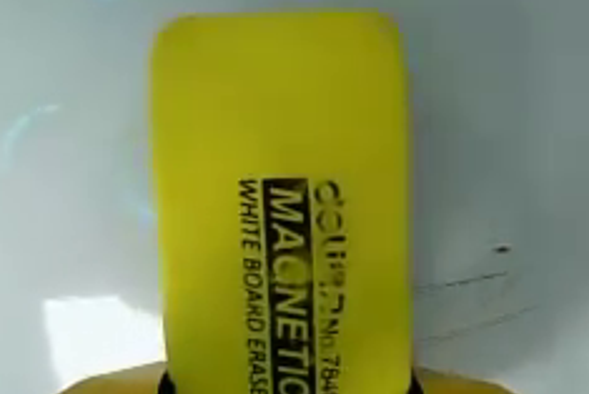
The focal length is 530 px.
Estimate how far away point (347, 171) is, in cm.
9.1
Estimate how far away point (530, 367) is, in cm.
11.8
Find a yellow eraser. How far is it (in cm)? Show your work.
Pixel: (274, 109)
Edge pixels: (163, 271), (406, 268)
Size in pixels = √((406 - 163)² + (271 - 268)²) = 243 px
Actual size ≈ 4.3 cm
Depth = focal length · actual size / size in pixels = 530 · 4.3 / 243 = 9.4 cm
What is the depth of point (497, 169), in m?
0.12
